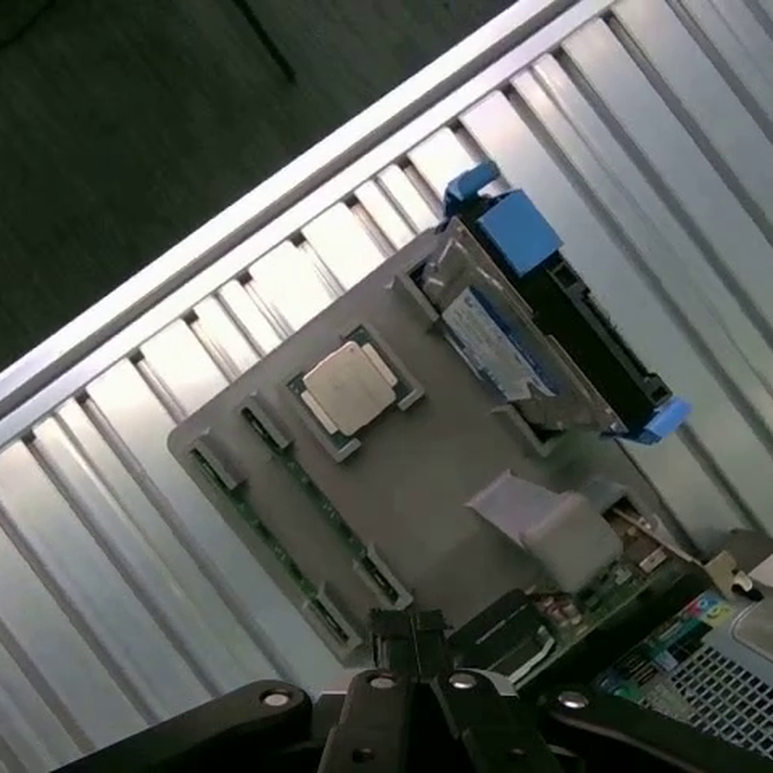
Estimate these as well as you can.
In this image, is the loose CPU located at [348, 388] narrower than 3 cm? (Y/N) N
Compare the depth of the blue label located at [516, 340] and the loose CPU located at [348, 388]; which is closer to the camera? blue label
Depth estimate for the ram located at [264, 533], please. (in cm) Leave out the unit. 35.7
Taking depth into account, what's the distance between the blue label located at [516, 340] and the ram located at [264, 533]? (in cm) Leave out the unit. 18.4
